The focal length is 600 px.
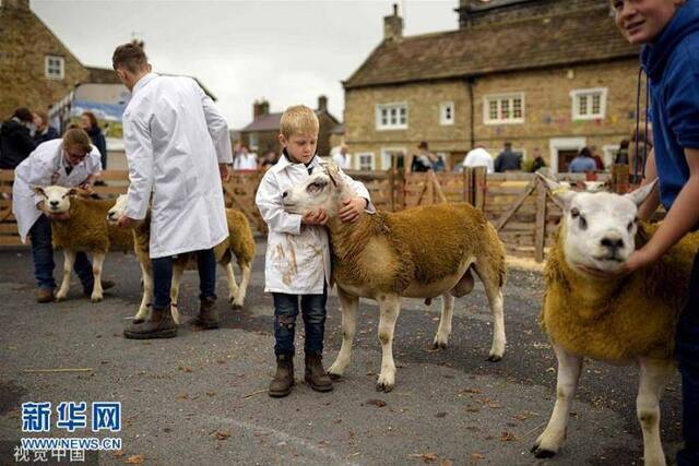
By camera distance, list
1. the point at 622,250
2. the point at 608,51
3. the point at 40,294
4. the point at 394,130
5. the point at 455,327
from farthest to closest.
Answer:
the point at 394,130 → the point at 608,51 → the point at 40,294 → the point at 455,327 → the point at 622,250

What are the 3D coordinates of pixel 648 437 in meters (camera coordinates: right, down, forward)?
(1.57, 1.07, 3.13)

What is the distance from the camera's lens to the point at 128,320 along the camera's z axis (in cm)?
658

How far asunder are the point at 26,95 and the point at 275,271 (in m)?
34.0

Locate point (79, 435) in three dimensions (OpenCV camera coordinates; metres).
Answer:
(-1.68, 1.26, 3.71)

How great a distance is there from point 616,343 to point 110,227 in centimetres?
643

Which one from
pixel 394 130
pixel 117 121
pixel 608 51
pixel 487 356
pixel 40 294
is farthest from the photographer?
pixel 394 130

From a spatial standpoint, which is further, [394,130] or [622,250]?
[394,130]

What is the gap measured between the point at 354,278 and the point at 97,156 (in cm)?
496

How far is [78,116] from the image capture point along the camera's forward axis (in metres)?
19.2

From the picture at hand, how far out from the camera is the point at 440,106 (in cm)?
3197

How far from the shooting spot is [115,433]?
3732 mm

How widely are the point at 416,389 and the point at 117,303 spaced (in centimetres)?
448

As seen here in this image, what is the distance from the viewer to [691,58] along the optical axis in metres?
2.50

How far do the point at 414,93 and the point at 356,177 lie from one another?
1790 cm

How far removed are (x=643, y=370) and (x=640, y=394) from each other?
0.44ft

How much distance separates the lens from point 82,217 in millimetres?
7535

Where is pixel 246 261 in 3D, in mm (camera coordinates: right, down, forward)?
(-1303, 358, 7523)

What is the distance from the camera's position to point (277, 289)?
14.2 ft

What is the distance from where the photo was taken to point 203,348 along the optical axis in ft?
18.0

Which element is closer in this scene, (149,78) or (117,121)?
(149,78)

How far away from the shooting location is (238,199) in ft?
50.6

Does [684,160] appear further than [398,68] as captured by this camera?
No
